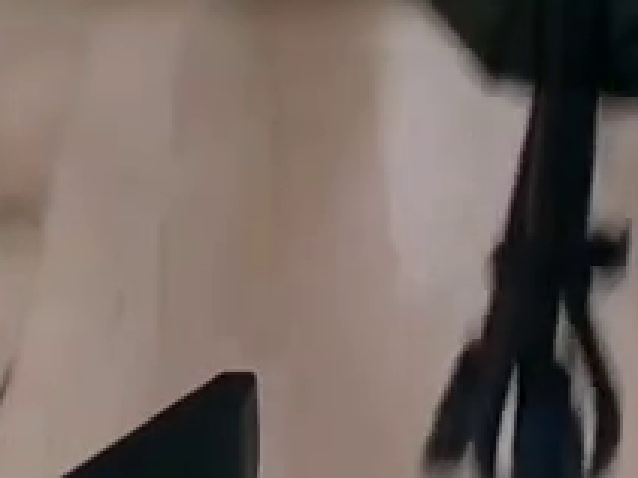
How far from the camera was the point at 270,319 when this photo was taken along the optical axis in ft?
1.234

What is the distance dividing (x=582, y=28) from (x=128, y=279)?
316mm

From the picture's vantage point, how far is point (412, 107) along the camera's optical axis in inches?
18.13

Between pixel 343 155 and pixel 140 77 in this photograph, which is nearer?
pixel 343 155

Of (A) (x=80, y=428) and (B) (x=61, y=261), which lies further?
(B) (x=61, y=261)

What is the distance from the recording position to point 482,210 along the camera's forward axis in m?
0.415

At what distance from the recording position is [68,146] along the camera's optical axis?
17.48 inches

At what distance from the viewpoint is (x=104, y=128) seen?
452mm

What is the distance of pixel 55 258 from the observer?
0.398 meters

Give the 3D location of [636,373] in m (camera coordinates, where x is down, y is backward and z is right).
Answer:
(0.050, -0.356, 0.118)

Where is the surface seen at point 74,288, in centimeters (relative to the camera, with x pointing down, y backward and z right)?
(1.9, -38.7, -9.4)

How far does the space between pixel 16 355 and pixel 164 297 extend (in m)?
0.058

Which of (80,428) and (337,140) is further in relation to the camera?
(337,140)

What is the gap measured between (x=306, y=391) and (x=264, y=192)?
0.342 ft

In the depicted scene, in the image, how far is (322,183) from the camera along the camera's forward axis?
0.426m

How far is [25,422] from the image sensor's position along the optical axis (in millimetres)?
346

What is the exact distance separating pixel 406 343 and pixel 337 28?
202mm
